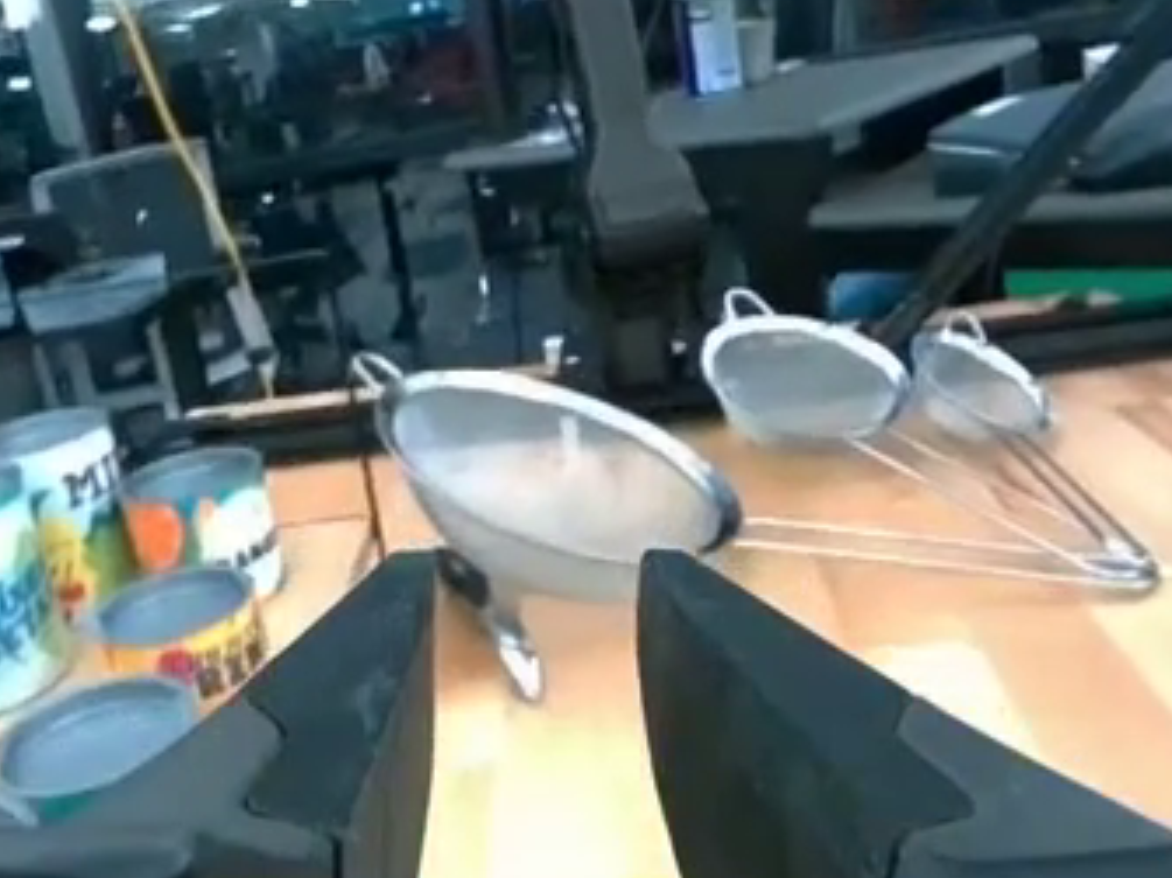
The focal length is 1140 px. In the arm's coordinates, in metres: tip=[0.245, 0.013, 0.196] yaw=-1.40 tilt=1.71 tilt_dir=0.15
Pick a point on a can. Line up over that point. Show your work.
Can: pixel (194, 494)
Going straight down, the gripper lands: below the image
Error right in the image: about -0.124 m
Error up in the image: about 0.354 m
Image right, in the arm's axes = (cos(yaw), sin(yaw)) = (cos(-1.40), sin(-1.40)) = (0.170, -0.985)
Image up, in the arm's axes = (-sin(yaw), cos(yaw)) = (0.985, 0.170)
Move = error right * image right + error up * image up = -0.124 * (0.170, -0.985) + 0.354 * (0.985, 0.170) = (0.328, 0.182) m
New position = tip + move = (0.245, 0.013) + (0.328, 0.182) = (0.573, 0.195) m
Length of the move = sqrt(0.328^2 + 0.182^2) = 0.375 m
Lined up already (within 0.02 m)? 0.375 >= 0.02, so no
